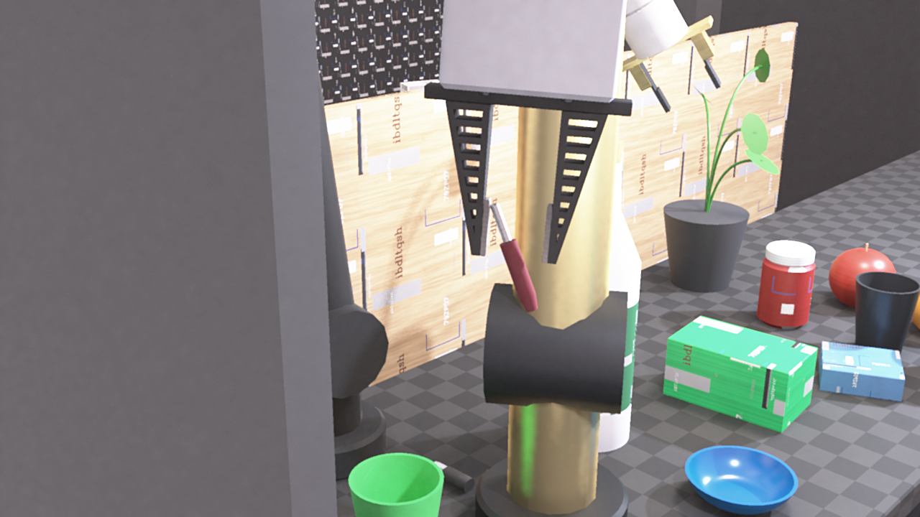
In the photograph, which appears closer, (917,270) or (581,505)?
(581,505)

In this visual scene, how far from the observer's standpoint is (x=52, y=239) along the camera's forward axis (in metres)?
0.45

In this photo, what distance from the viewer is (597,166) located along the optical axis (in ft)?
2.46

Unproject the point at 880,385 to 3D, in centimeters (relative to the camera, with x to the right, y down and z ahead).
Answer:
(45.3, 13.6, 109.3)

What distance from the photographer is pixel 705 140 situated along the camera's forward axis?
2109 millimetres

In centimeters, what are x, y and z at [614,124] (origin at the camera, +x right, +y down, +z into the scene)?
(11.5, -9.9, 75.4)

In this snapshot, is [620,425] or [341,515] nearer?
[341,515]

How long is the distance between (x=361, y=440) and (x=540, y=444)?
20.3 centimetres

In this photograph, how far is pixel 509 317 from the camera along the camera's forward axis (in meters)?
0.79

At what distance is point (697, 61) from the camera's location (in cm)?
201.3

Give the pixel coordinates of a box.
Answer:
(861, 371)

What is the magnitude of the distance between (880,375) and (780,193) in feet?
12.77

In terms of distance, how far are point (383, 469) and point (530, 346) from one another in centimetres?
16.8

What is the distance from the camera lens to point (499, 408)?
107.6 centimetres

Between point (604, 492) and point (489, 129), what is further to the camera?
point (604, 492)

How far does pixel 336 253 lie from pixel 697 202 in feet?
2.28

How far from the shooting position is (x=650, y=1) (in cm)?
109.1

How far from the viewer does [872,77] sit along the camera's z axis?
464.0 centimetres
